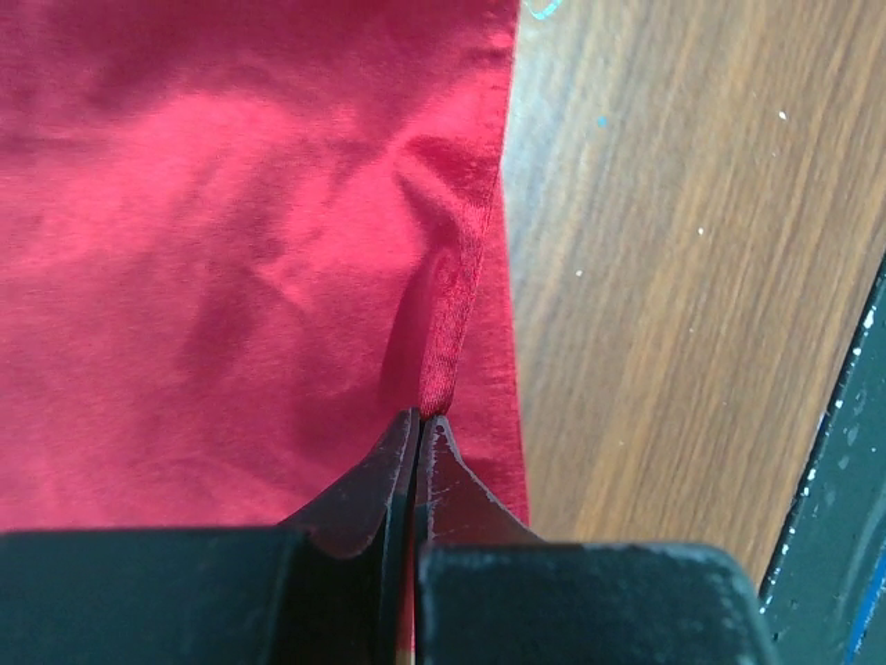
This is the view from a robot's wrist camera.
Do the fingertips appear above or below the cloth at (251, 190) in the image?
Below.

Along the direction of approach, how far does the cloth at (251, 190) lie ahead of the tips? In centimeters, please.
4 centimeters.

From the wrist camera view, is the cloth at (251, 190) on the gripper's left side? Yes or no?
Yes.

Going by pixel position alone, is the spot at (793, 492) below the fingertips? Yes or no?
Yes.

